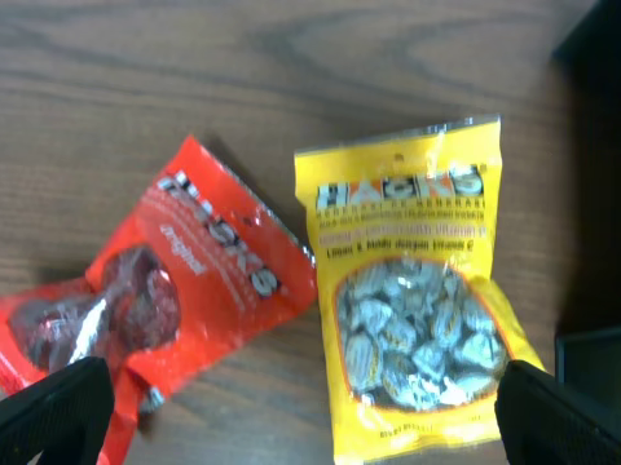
Depth reading at the spot at 554,326? Roughly is fine.
Answer: 23cm
Depth reading at the spot at 49,296? Roughly is fine.
Answer: 20cm
Depth reading at the spot at 538,190? Roughly is fine.
Answer: 26cm
Depth reading at the spot at 572,155? Roughly is fine.
Answer: 27cm
